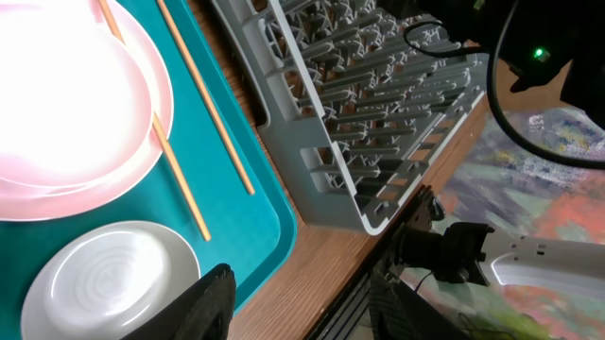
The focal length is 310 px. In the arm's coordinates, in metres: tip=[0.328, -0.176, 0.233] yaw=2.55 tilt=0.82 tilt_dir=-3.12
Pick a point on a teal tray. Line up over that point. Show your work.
Teal tray: at (250, 221)
Going straight down, the gripper lands at: (127, 202)
Error right in the picture ≈ 0.131 m
Error up in the picture ≈ -0.031 m
Picture right, in the arm's axes = (cos(yaw), sin(yaw)) = (cos(2.55), sin(2.55)) = (-0.830, 0.558)
Picture up, in the arm's axes = (-sin(yaw), cos(yaw)) = (-0.558, -0.830)
Move = error right * picture right + error up * picture up = 0.131 * (-0.830, 0.558) + (-0.031) * (-0.558, -0.830) = (-0.091, 0.099) m
Target = tip + move = (0.328, -0.176) + (-0.091, 0.099) = (0.237, -0.077) m
Length of the move = sqrt((-0.091)^2 + 0.099^2) = 0.134 m
Lined up before moving (within 0.02 m)? 0.134 >= 0.02, so no
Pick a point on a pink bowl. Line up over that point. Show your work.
Pink bowl: at (77, 112)
Going straight down, the gripper lands at: (127, 202)
Error right in the picture ≈ -0.038 m
Error up in the picture ≈ 0.076 m
Picture right, in the arm's axes = (cos(yaw), sin(yaw)) = (cos(2.55), sin(2.55)) = (-0.830, 0.558)
Picture up, in the arm's axes = (-sin(yaw), cos(yaw)) = (-0.558, -0.830)
Move = error right * picture right + error up * picture up = -0.038 * (-0.830, 0.558) + 0.076 * (-0.558, -0.830) = (-0.011, -0.084) m
Target = tip + move = (0.328, -0.176) + (-0.011, -0.084) = (0.317, -0.260) m
Length of the move = sqrt((-0.011)^2 + (-0.084)^2) = 0.085 m
Lined up before moving (within 0.02 m)? 0.085 >= 0.02, so no
